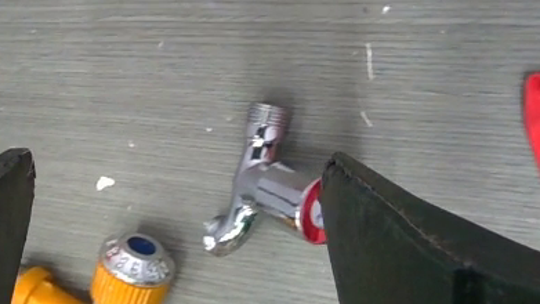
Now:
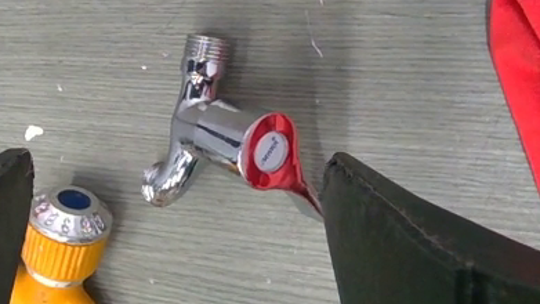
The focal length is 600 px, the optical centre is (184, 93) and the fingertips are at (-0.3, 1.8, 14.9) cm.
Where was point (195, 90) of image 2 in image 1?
[256, 152]
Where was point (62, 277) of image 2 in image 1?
out of view
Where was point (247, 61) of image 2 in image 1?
[303, 128]
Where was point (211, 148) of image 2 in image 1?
[270, 204]
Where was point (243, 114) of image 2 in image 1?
[299, 175]
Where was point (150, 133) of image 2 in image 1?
[213, 189]
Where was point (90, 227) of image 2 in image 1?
[155, 271]
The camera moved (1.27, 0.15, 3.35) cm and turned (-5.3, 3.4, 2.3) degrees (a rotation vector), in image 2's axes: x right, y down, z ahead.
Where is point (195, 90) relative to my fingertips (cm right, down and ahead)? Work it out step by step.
In image 1: (256, 152)
Lens distortion: small
With the camera's turn undone = (256, 152) rotated by (5.3, -3.4, -2.3) degrees = (221, 94)
Disparity in x = 221 - 195 = 26 px
Pixels from centre = 221 - 184 = 37 px
Depth = (focal length * move right - pixels from centre * move ahead) / disparity = (600 * 1.27 - 37 * 3.35) / 26 = (762 - 123.95) / 26 = 638.05 / 26 = 24.5 cm
Right of the camera = (x - centre x) * depth / focal length = (195 - 184) * 24.5 / 600 = 0.4 cm
Down from the camera = (y - centre y) * depth / focal length = (90 - 93) * 24.5 / 600 = -0.1 cm
Offset = (right, down, depth) - fingertips = (0.4, -0.1, 24.5) - (-0.3, 1.8, 14.9) = (0.7, -1.9, 9.6) cm
Between the fingers? no
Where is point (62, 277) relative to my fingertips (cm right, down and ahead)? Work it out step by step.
In image 1: out of view, so can't triangulate
Depth ≈ 26.2 cm
Right of the camera = (x - centre x) * depth / focal length = (62 - 184) * 26.2 / 600 = -5.3 cm
Down from the camera = (y - centre y) * depth / focal length = (277 - 93) * 26.2 / 600 = 8.0 cm
Offset = (right, down, depth) - fingertips = (-5.3, 8.0, 26.2) - (-0.3, 1.8, 14.9) = (-5.0, 6.2, 11.3) cm
Between the fingers? no
